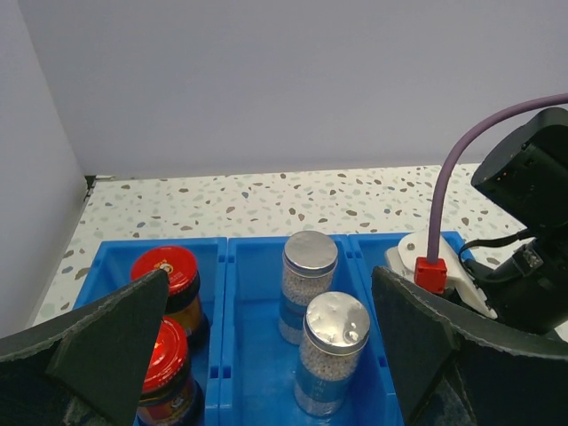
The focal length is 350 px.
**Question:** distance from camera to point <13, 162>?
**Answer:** 49.8 centimeters

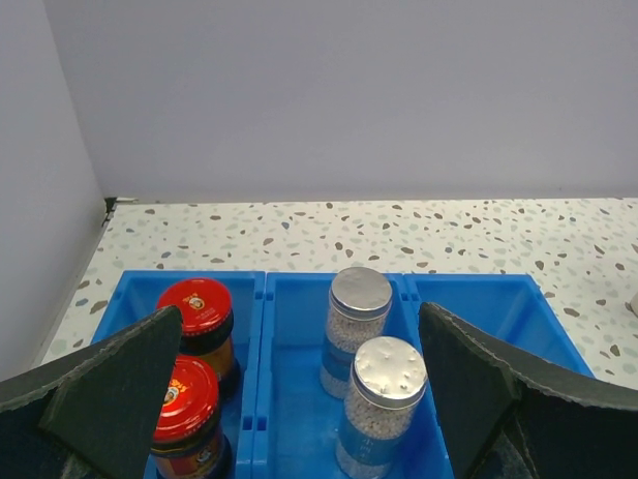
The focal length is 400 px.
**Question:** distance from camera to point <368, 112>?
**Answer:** 69.7 centimeters

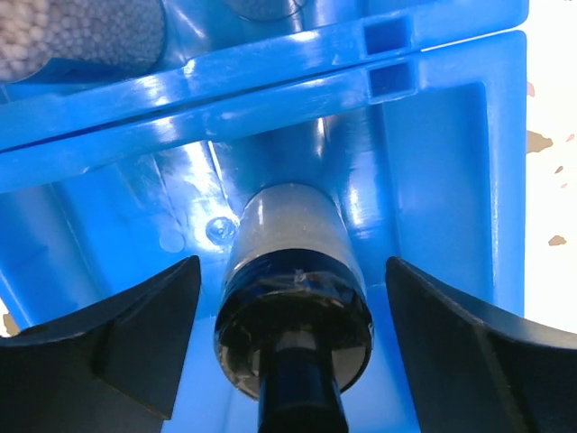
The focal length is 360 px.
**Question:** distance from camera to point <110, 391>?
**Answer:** 8.0 centimeters

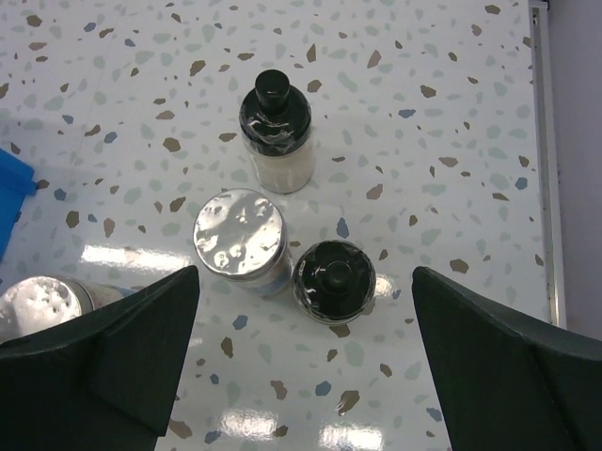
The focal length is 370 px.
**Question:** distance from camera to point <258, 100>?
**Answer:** 27.7 centimeters

